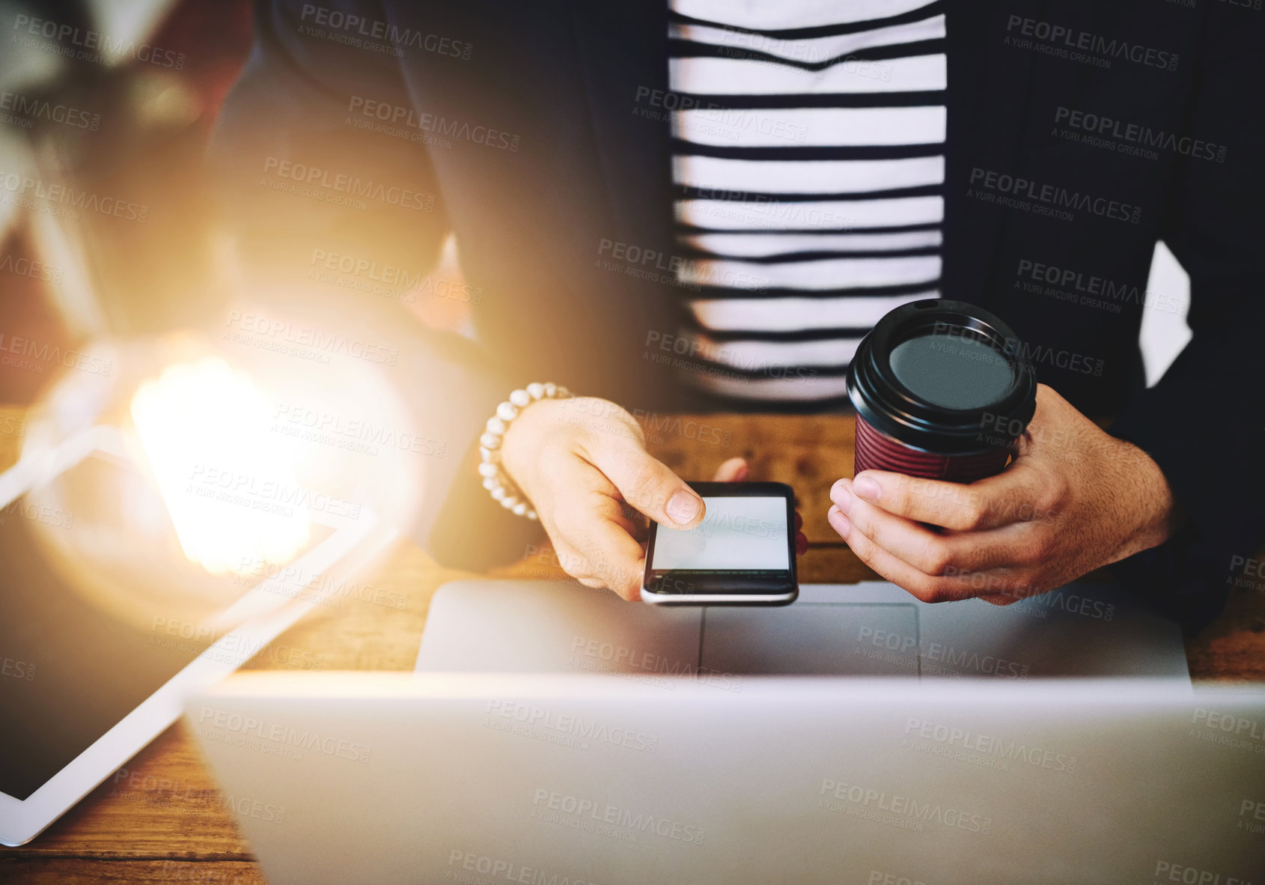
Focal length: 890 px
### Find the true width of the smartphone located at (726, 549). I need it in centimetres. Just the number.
7.4

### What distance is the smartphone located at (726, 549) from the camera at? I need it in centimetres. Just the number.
39.9

